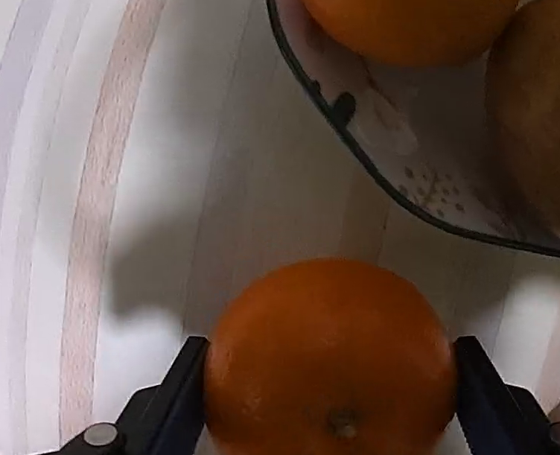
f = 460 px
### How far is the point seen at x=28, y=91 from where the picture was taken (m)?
roughly 0.132 metres

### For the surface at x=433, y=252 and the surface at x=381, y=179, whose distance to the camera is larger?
the surface at x=433, y=252

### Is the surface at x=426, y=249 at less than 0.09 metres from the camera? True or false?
false

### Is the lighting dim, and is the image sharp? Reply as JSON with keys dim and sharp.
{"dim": true, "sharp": false}

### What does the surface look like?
It is a pale surface with soft pinkish and greyish stripes.

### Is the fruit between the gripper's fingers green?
No, it's orange.

